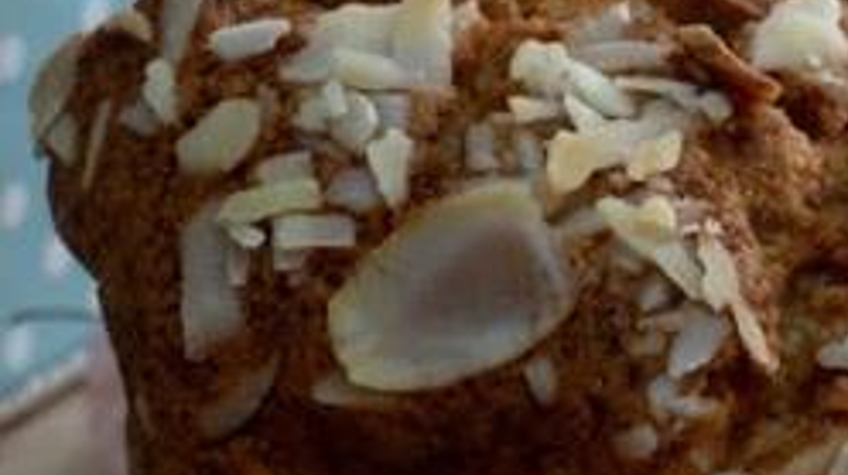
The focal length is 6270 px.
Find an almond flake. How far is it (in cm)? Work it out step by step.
Location: (453, 292)
Edges: (340, 363), (548, 230)
Size in pixels = sqrt((548 - 340)^2 + (363 - 230)^2) = 247 px
Physical size: about 1.8 cm
Distance = focal length * physical size / size in pixels = 6270 * 1.8 / 247 = 45.7 cm
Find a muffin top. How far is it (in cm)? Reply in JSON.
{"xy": [641, 182], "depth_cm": 45.2}
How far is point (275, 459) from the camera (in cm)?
45.7
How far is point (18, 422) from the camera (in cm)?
58.9
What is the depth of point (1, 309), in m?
0.586
